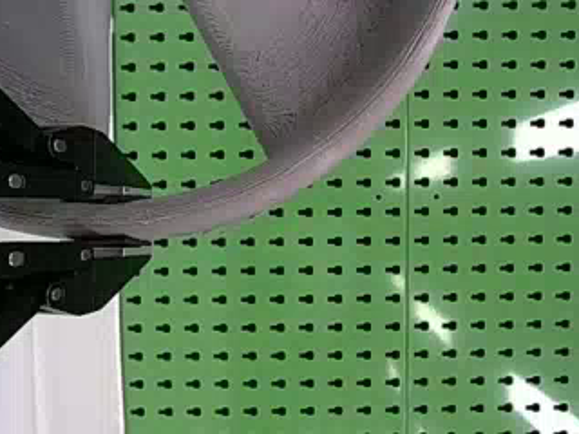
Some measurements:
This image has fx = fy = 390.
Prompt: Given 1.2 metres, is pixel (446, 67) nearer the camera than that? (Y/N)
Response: Y.

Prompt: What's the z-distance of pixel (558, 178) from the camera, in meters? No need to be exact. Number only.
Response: 0.65

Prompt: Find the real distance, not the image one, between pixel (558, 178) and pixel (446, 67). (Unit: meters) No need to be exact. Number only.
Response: 0.27

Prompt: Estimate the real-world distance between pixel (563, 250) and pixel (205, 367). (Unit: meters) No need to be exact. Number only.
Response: 0.65

